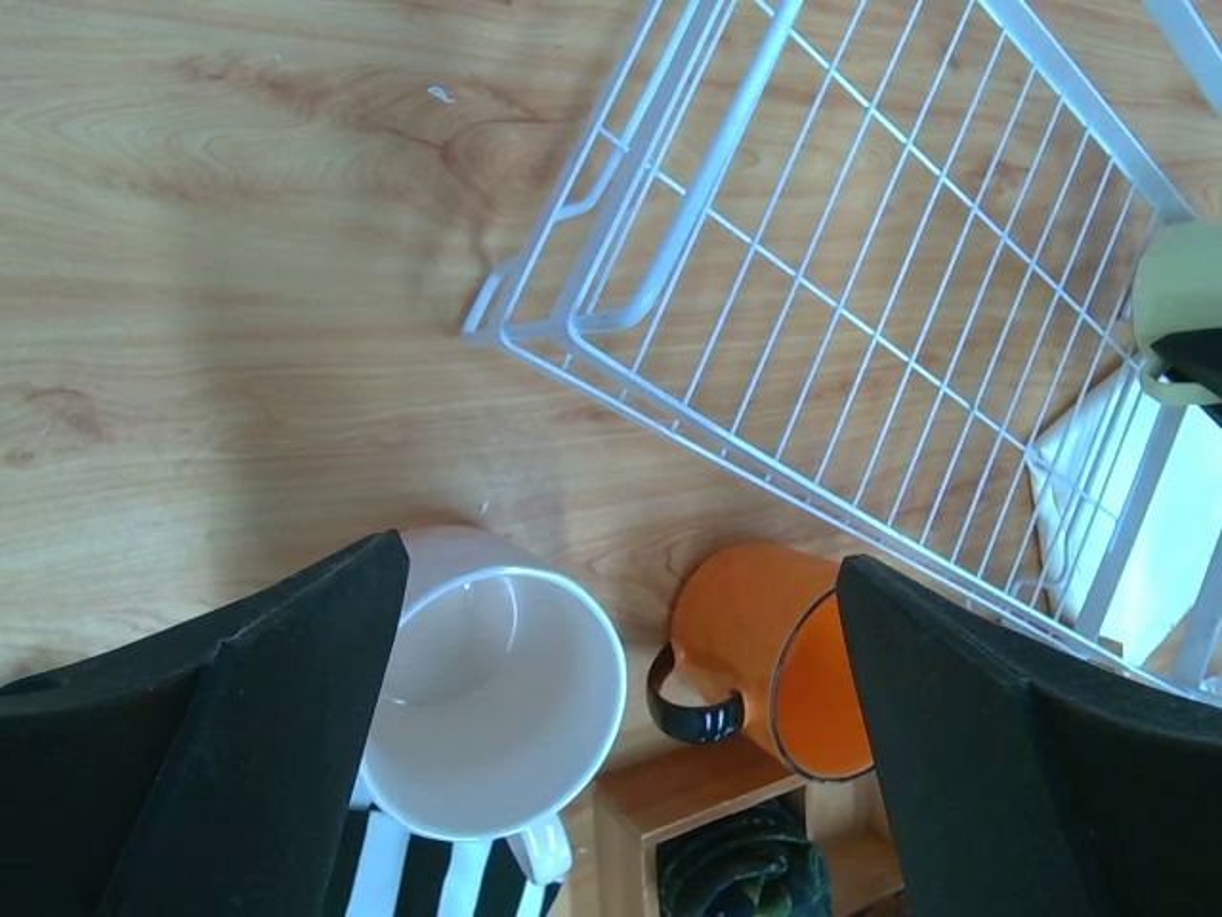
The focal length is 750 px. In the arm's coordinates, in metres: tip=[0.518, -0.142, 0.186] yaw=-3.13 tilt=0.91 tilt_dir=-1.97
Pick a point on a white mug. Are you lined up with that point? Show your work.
White mug: at (493, 698)
Going straight down, the gripper lands at: (432, 484)
Offset right in the picture ≈ 0.022 m
Offset up in the picture ≈ -0.086 m
Picture right, in the arm's axes = (cos(yaw), sin(yaw)) = (cos(-3.13), sin(-3.13)) = (-1.000, -0.012)
Picture up, in the arm's axes = (-sin(yaw), cos(yaw)) = (0.012, -1.000)
Move = offset right × picture right + offset up × picture up = 0.022 × (-1.000, -0.012) + (-0.086) × (0.012, -1.000) = (-0.023, 0.086) m
New position = tip + move = (0.518, -0.142) + (-0.023, 0.086) = (0.495, -0.056) m
Distance to move = √((-0.023)² + 0.086²) = 0.089 m
Lined up (within 0.02 m)? 0.089 ≥ 0.02, so no
